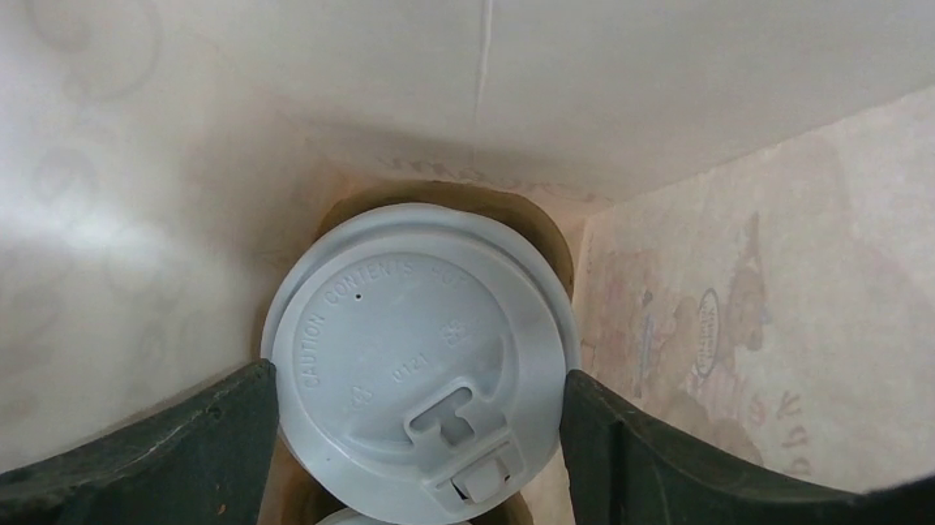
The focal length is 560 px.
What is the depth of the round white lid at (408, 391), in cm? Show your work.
Real span ≈ 8.3 cm
Edge pixels: (374, 516), (458, 211)
Span in the image = sqrt((458 - 374)^2 + (516 - 211)^2) = 316 px
Depth = focal length * real span / span in the image = 560 * 8.3 / 316 = 14.7 cm
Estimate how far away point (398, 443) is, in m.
0.150
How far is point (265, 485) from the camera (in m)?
0.137
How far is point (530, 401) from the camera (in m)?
0.143
